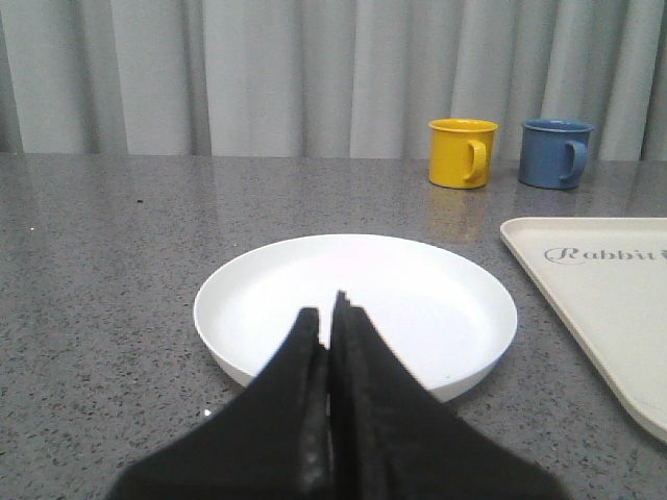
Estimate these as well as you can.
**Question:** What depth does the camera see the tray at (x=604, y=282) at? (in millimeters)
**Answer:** Estimated at 352 mm.

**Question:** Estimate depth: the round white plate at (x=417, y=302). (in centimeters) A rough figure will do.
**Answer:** Looks like 33 cm.

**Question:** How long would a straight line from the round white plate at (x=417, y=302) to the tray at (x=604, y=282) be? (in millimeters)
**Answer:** Best guess: 133 mm.

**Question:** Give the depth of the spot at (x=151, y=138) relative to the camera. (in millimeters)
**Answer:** It's roughly 721 mm from the lens.

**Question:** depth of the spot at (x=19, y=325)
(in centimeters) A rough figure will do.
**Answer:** Somewhere near 31 cm.

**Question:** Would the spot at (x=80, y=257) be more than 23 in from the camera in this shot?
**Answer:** Nope

